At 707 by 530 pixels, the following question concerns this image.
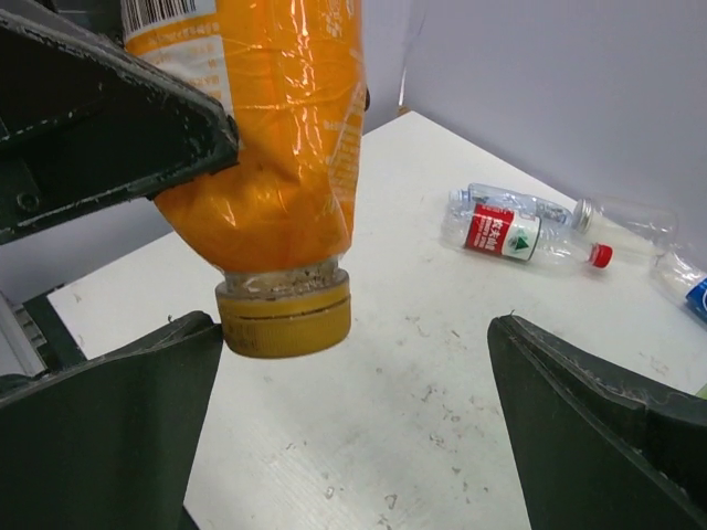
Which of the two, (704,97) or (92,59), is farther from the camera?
(704,97)

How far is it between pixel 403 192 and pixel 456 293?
0.702ft

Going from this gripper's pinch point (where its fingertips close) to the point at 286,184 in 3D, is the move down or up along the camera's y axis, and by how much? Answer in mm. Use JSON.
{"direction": "up", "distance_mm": 37}

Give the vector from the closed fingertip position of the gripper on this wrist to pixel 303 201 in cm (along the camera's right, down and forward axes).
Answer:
(-1.2, -3.3, -3.4)

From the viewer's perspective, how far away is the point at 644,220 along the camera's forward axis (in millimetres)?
673

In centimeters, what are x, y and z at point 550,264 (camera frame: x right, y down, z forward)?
(28.1, -0.1, 67.6)

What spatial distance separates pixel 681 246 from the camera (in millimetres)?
677

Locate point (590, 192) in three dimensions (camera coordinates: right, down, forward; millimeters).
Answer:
(381, -116, 759)

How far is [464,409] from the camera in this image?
525mm

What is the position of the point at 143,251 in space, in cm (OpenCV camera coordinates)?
(-29.4, -1.9, 67.5)

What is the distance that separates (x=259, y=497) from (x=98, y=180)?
1.359ft

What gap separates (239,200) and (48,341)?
580mm

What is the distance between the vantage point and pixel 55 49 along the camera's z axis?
11.6 centimetres

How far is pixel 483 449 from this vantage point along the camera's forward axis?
49.5cm

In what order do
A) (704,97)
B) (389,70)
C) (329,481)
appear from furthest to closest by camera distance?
(389,70)
(704,97)
(329,481)

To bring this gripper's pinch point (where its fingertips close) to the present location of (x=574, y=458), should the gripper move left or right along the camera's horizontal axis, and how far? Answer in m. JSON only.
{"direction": "right", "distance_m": 0.042}

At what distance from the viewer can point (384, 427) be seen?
510 mm

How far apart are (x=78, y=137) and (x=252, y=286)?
0.059m

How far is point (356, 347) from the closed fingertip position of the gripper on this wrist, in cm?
43.5

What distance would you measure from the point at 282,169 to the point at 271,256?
0.89 inches

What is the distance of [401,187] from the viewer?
787 mm

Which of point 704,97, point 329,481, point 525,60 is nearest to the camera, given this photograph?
point 329,481

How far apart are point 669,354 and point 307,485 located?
461 millimetres

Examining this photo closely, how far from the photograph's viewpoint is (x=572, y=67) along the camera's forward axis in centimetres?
68.4

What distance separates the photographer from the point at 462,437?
50.3 cm
